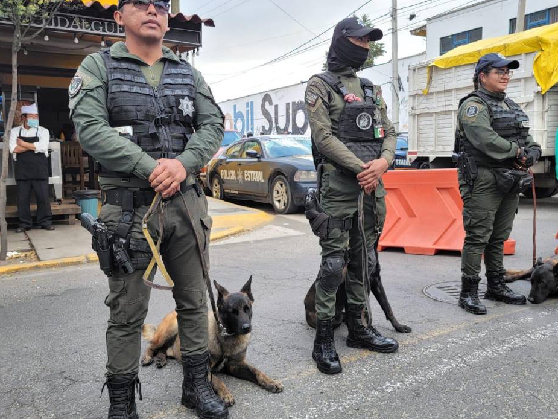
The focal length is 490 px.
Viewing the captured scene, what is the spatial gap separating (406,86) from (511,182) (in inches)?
937

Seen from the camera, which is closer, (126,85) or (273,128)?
(126,85)

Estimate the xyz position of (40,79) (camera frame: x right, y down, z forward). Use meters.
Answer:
(-4.34, -2.36, 8.98)

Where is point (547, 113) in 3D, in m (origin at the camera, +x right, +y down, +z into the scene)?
(5.07, -1.82, 9.19)

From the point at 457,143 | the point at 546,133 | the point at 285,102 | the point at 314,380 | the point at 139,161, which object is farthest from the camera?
the point at 285,102

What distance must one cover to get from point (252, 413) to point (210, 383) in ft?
0.87

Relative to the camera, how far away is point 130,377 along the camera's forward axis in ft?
7.84

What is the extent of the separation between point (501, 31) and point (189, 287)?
79.6 ft

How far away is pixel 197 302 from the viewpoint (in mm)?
2532

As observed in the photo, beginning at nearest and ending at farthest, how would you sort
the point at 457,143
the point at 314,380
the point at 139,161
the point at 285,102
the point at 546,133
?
the point at 139,161
the point at 314,380
the point at 457,143
the point at 546,133
the point at 285,102

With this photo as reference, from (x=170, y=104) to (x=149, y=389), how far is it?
63.2 inches

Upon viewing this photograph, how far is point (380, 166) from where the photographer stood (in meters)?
3.02

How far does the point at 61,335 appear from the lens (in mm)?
3713

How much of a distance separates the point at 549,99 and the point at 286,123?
1959 centimetres

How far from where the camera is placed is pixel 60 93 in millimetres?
9580

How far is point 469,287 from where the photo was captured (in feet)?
13.3

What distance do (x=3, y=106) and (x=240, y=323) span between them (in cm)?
790

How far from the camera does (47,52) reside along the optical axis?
8.56 m

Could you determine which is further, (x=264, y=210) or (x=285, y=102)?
(x=285, y=102)

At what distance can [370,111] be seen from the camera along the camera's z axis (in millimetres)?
3159

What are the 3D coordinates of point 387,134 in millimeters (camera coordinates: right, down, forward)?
(730, -501, 3294)

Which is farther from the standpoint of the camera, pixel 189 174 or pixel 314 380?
pixel 314 380

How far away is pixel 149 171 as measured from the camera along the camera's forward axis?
2.21 metres
